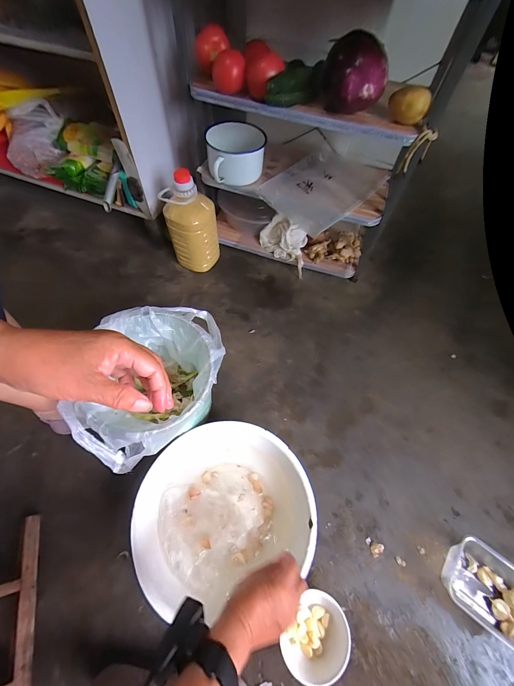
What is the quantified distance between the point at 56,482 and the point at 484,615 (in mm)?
823

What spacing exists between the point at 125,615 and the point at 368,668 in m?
0.407

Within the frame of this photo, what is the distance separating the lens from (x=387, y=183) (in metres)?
0.684

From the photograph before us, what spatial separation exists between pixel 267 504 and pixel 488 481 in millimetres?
468

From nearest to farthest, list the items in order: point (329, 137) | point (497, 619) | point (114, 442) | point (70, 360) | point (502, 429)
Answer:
1. point (70, 360)
2. point (114, 442)
3. point (497, 619)
4. point (502, 429)
5. point (329, 137)

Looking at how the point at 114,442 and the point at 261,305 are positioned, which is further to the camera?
the point at 261,305

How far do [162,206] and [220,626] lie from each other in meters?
0.802

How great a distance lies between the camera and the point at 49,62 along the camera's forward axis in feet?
2.235

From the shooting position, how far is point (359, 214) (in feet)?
2.131

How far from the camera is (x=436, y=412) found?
65.9 cm

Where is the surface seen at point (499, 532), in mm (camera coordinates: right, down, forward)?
(475, 371, 547)

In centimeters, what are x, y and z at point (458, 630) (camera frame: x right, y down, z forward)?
(34.7, 49.2, 48.0)

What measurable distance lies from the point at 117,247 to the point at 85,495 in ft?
2.181

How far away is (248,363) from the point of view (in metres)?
0.702

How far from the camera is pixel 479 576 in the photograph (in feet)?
1.660

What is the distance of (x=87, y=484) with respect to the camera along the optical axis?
1.827 feet

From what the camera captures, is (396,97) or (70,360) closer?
(70,360)

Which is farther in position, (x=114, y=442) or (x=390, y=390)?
(x=390, y=390)

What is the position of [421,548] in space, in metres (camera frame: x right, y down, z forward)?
(0.312, 0.389, 0.531)

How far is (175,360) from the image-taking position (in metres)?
0.576

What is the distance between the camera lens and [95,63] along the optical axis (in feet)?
1.907

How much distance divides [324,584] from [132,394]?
1.700 ft

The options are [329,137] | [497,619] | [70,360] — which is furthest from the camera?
[329,137]
